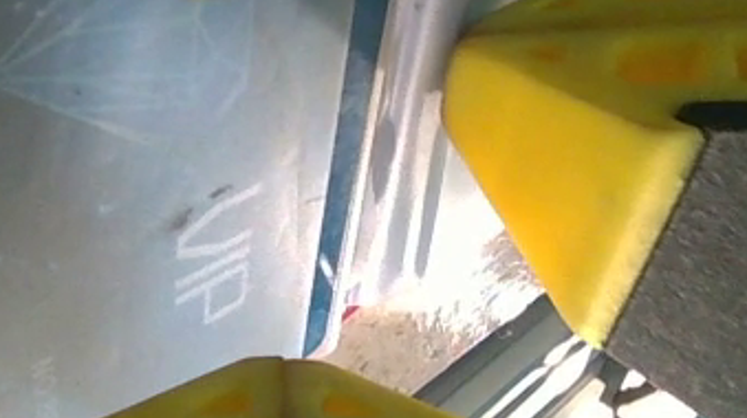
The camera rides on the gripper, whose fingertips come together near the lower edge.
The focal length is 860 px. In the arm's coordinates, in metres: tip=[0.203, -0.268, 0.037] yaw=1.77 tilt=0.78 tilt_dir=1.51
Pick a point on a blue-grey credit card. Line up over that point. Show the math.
Blue-grey credit card: pixel (161, 139)
Going straight down, the gripper lands at: (177, 309)
Error right in the picture ≈ 0.001 m
Error up in the picture ≈ 0.025 m
Picture right, in the arm's axes = (cos(yaw), sin(yaw)) = (cos(1.77), sin(1.77)) = (-0.198, 0.980)
Picture up, in the arm's axes = (-sin(yaw), cos(yaw)) = (-0.980, -0.198)
Move = error right * picture right + error up * picture up = 0.001 * (-0.198, 0.980) + 0.025 * (-0.980, -0.198) = (-0.025, -0.004) m
New position = tip + move = (0.203, -0.268) + (-0.025, -0.004) = (0.178, -0.272) m
Length of the move = sqrt((-0.025)^2 + (-0.004)^2) = 0.025 m
Already lined up (within 0.02 m)? 0.025 >= 0.02, so no
